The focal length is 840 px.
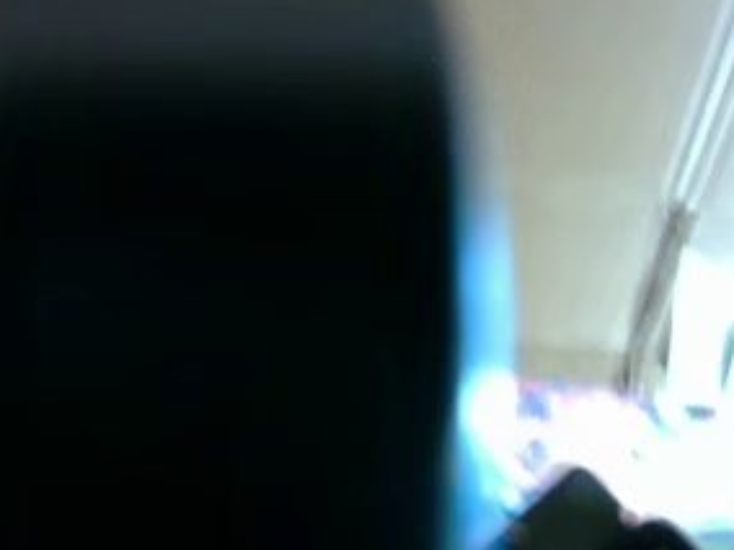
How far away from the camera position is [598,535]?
0.817 ft

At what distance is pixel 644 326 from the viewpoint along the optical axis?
3.189 feet

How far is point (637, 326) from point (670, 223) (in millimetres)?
124

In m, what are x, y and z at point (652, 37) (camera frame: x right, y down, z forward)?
(0.250, -0.213, 0.816)

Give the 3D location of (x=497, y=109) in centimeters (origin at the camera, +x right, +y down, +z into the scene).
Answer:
(12.0, -15.9, 84.7)

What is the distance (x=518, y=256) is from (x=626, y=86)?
19.8 centimetres

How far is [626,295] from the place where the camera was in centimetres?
95.4

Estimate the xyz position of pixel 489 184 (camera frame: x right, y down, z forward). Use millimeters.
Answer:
(118, -91, 887)

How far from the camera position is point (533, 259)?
36.67 inches

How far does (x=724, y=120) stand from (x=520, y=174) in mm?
185

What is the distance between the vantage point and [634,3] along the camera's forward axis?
802mm

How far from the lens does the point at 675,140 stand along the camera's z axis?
86.6cm

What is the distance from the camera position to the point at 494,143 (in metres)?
0.864

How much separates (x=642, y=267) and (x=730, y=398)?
0.208m

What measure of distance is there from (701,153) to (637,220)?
8.5 centimetres

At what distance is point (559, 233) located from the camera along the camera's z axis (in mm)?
915

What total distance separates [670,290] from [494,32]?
34.0 cm

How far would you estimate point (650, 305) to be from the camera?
95.9cm
